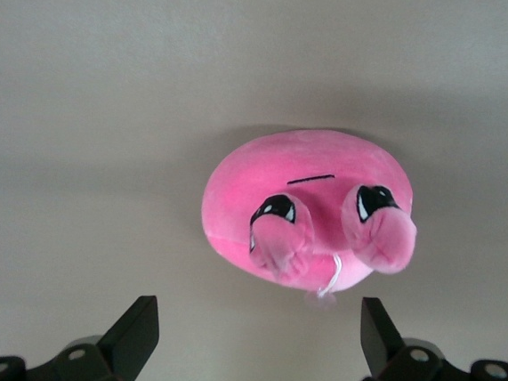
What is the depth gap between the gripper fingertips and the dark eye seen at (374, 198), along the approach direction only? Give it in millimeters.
57 millimeters.
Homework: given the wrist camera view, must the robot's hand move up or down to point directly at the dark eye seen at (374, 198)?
Up.
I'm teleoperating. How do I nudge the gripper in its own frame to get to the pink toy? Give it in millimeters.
21 millimeters to the right; 43 millimeters up; 64 millimeters forward.
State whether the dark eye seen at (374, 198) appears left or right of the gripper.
Right.
